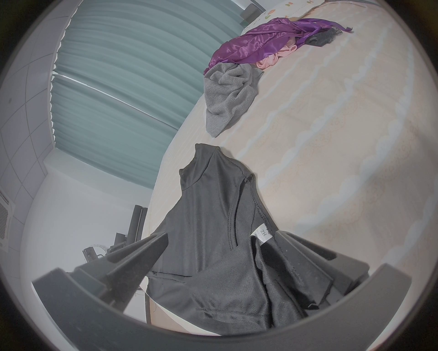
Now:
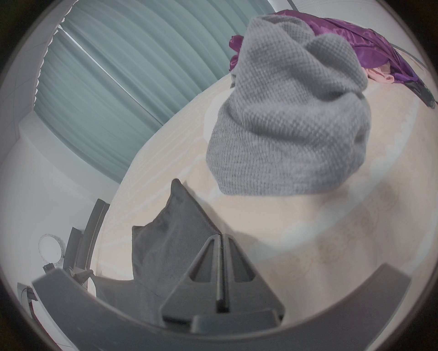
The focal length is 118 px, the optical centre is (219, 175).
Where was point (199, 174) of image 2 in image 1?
[206, 138]
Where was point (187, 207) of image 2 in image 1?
[202, 147]
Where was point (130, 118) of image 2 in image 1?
[150, 131]
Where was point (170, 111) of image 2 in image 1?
[181, 117]
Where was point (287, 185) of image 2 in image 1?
[223, 124]
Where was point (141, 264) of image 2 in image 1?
[185, 182]
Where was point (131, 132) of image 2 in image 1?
[153, 142]
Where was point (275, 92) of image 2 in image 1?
[215, 101]
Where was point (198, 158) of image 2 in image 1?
[205, 133]
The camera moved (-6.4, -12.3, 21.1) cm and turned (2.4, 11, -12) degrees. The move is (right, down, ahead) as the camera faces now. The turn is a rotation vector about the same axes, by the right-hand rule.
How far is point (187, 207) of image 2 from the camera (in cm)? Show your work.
Same point in image 1: (202, 147)
Lens distortion: small
Corrected for the turn = (202, 147) rotated by (-2.4, -11, 12) degrees = (184, 146)
Shift in y = 146 − 207 = -61 px
Pixels from centre = 146 − 175 = -29 px
Depth = (focal length × move down − pixels from centre × move ahead) / shift = (118 × (-12.3) − (-29) × 21.1) / (-61) = (-1451.4 − (-611.9)) / (-61) = -839.5 / (-61) = 13.8 cm
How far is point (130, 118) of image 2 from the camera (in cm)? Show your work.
Same point in image 1: (150, 131)
Lens distortion: too large to triangulate
Estimated depth ≈ 114.6 cm
